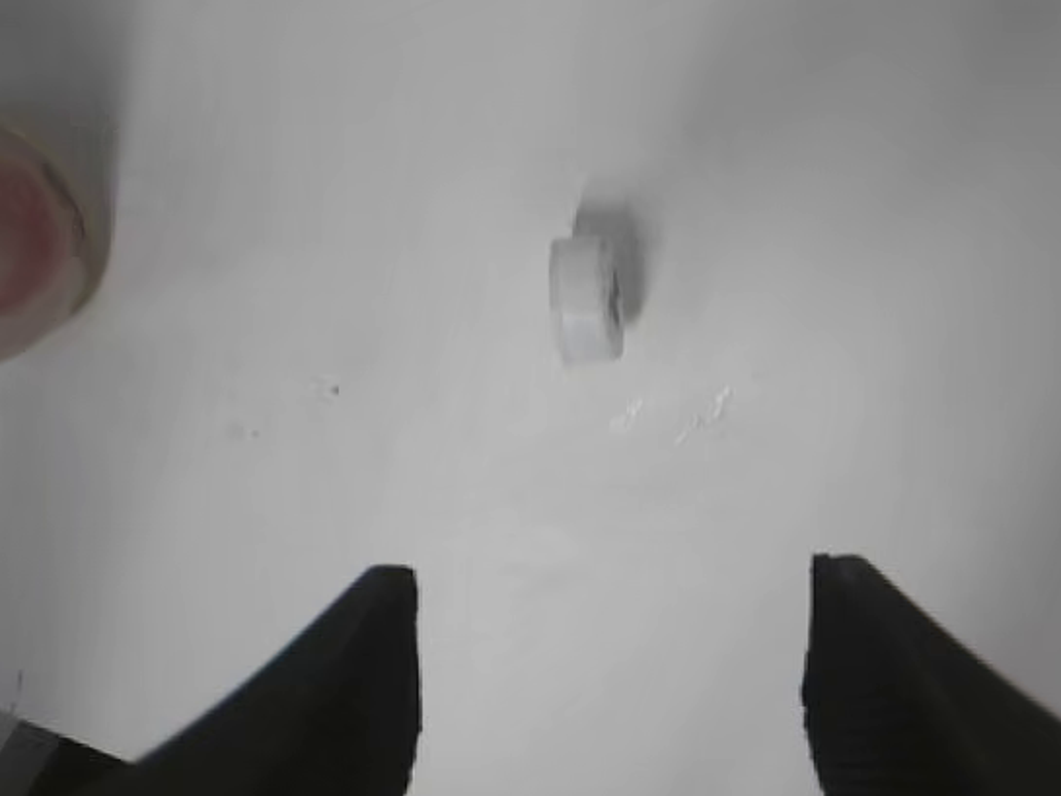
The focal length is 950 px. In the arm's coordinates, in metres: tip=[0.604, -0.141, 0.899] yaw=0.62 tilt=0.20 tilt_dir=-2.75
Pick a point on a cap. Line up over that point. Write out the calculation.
Cap: pixel (586, 302)
Going straight down, the gripper lands at: (701, 349)
Error right in the image ≈ -0.024 m
Error up in the image ≈ 0.017 m
Image right, in the arm's axes = (cos(yaw), sin(yaw)) = (cos(0.62), sin(0.62)) = (0.814, 0.581)
Image up, in the arm's axes = (-sin(yaw), cos(yaw)) = (-0.581, 0.814)
Move = error right * image right + error up * image up = -0.024 * (0.814, 0.581) + 0.017 * (-0.581, 0.814) = (-0.029, 0.000) m
Goal = tip + move = (0.604, -0.141) + (-0.029, 0.000) = (0.575, -0.141) m
Length of the move = sqrt((-0.029)^2 + 0.000^2) = 0.029 m
Lined up before the move (within 0.02 m)? 0.029 >= 0.02, so no
